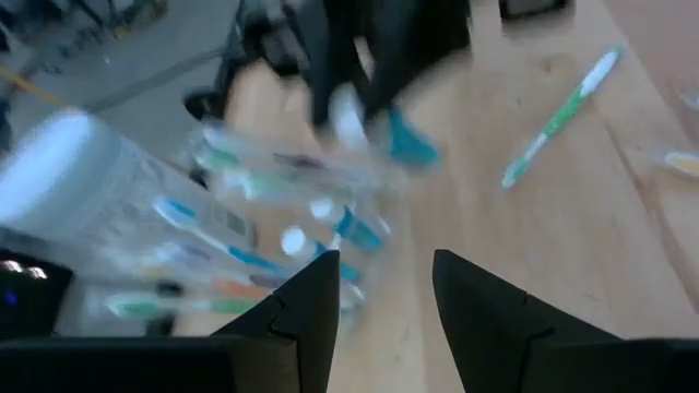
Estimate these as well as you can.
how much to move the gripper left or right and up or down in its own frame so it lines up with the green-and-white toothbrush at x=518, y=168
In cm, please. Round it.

right by 14 cm, then down by 3 cm

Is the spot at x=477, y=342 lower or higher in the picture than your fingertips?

lower

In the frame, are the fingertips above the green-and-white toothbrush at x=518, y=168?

no

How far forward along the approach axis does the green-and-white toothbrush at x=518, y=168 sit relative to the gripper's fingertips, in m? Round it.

0.21 m

